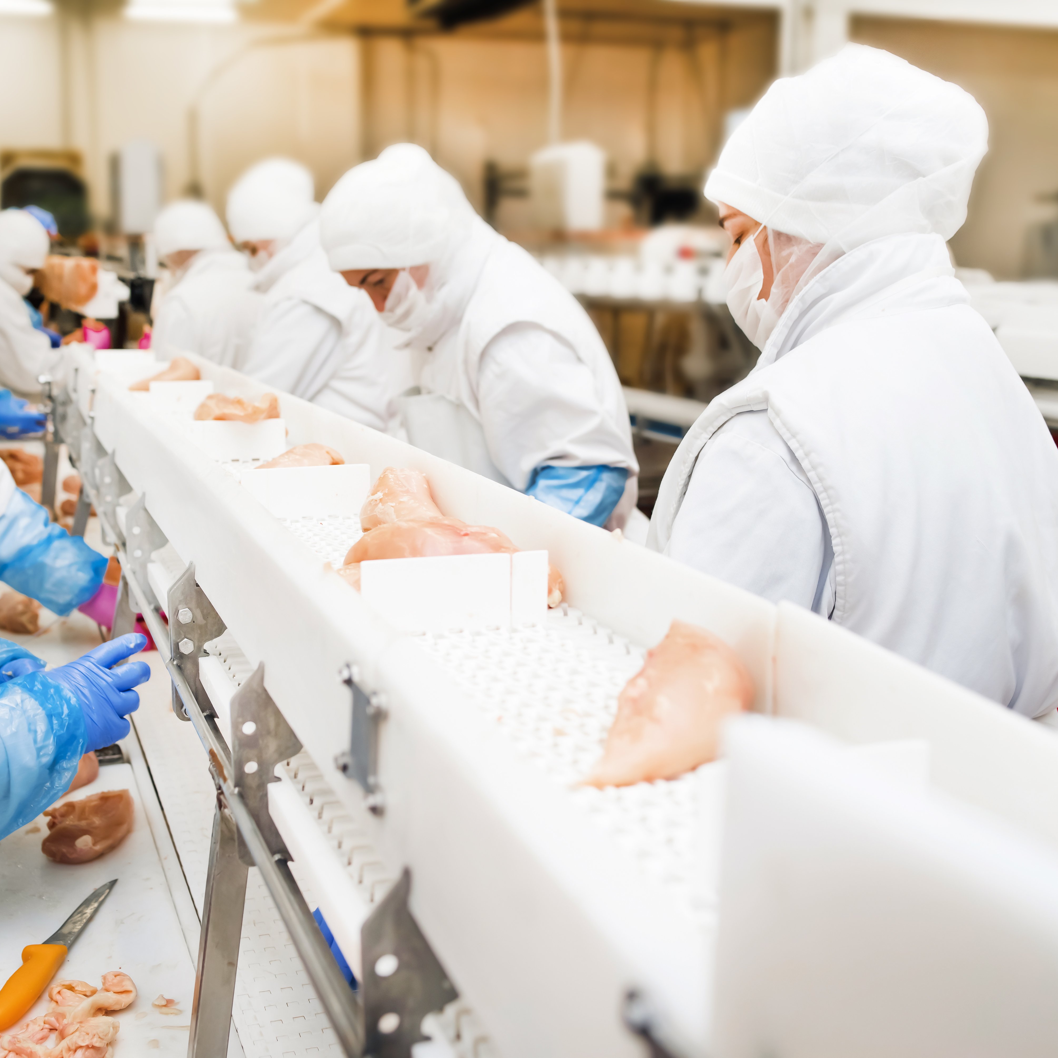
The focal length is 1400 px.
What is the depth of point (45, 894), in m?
1.600
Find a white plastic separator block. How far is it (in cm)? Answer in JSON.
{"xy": [457, 590], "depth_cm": 115.9}
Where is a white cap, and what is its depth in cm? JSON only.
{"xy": [855, 153], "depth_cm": 132.3}
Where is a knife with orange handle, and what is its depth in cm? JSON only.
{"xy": [37, 968], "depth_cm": 141.0}
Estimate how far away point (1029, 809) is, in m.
0.814
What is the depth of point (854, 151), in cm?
132.4
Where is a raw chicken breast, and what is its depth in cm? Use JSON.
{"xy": [673, 709], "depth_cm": 91.8}
